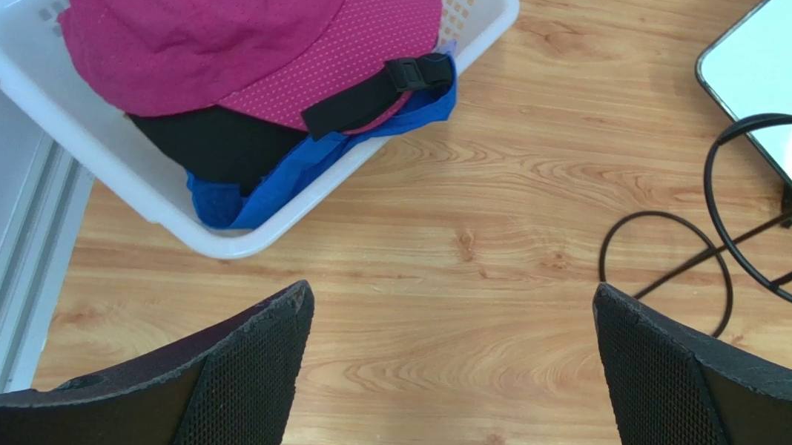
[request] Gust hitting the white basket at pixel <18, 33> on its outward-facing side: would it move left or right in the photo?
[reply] right
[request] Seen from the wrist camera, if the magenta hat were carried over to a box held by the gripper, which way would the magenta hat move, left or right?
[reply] right
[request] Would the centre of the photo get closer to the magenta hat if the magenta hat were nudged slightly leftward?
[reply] no
